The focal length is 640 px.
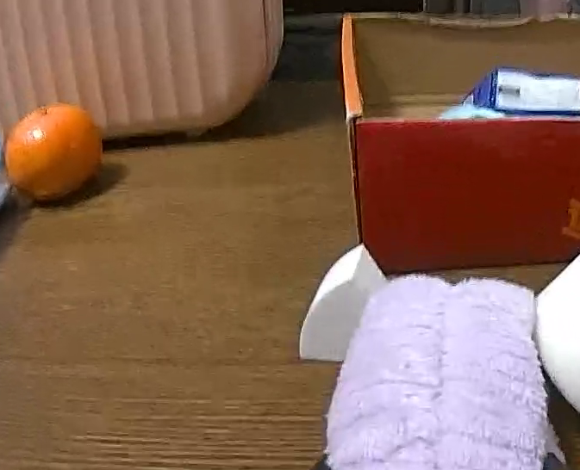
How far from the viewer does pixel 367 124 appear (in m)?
0.239

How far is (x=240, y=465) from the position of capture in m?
0.194

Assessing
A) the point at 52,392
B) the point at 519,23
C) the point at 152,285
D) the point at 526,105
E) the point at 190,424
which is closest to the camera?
the point at 190,424

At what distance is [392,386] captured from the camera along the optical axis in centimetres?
14.0

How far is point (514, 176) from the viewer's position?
24.6 centimetres

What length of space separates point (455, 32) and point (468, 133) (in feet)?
0.757

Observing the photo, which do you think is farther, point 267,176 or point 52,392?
point 267,176

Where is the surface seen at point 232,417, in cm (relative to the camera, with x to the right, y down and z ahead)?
(-2.1, 6.1, 21.3)

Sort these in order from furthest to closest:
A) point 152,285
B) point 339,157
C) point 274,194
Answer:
point 339,157
point 274,194
point 152,285

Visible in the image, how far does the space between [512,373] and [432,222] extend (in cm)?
12.4

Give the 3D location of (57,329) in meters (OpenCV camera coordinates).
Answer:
(-0.105, 0.038, 0.272)

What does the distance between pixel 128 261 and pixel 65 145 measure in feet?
0.354

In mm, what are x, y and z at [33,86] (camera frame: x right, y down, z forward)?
(-187, -107, 428)

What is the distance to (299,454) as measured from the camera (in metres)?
0.195

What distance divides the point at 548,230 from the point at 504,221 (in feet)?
0.068

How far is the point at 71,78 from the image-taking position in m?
0.423

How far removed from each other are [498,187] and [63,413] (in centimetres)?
19.1

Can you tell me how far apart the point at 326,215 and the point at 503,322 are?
17.5 centimetres

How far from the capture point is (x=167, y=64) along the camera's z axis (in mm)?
412

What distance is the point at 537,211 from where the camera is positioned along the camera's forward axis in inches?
9.99

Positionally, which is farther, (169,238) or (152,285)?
(169,238)

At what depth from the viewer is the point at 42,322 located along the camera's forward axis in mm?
278

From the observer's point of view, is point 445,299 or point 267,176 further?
point 267,176
